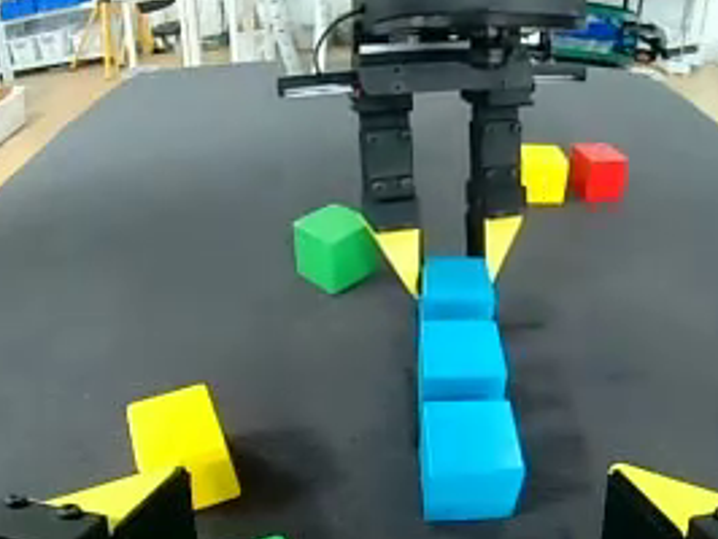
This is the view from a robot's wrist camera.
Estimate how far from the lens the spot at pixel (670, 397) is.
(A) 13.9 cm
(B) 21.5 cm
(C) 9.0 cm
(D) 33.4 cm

(B)

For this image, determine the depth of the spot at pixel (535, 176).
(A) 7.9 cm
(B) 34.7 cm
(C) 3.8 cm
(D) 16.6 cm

(B)

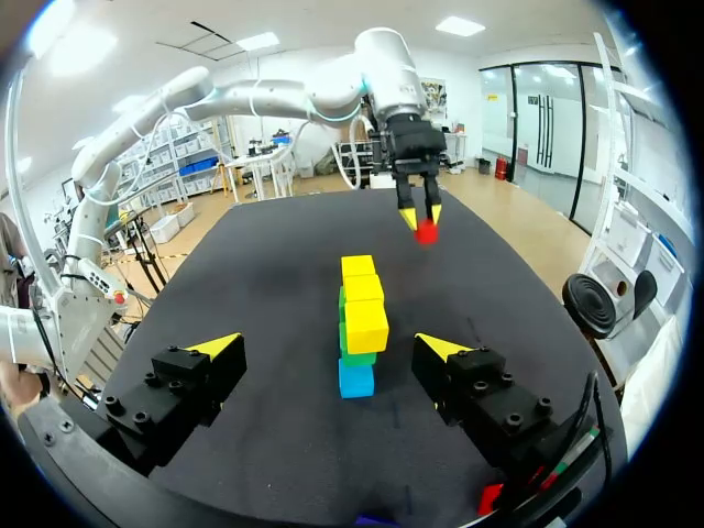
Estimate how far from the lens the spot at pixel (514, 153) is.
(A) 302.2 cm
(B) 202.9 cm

(A)

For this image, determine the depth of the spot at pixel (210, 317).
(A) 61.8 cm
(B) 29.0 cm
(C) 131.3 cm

(B)

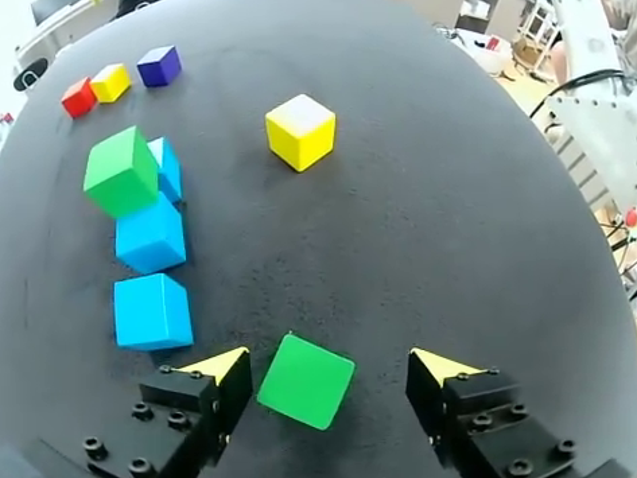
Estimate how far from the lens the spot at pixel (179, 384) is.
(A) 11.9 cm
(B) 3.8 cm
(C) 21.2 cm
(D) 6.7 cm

(D)

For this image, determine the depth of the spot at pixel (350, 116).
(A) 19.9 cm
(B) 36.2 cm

(A)

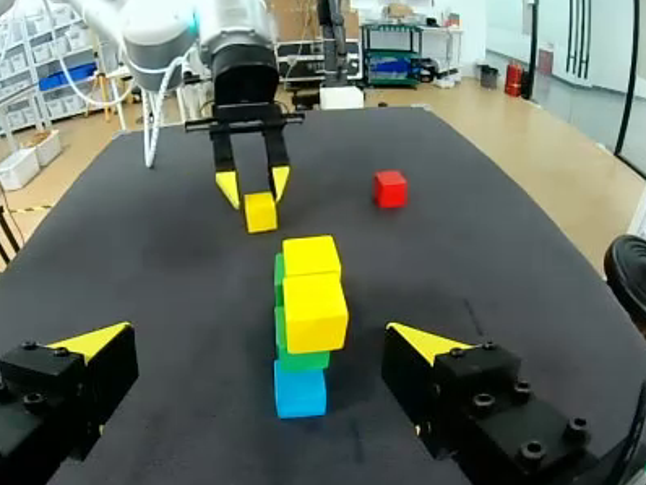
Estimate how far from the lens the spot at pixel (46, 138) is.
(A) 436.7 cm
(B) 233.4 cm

(B)

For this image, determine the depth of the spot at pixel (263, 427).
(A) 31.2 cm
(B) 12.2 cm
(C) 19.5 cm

(C)

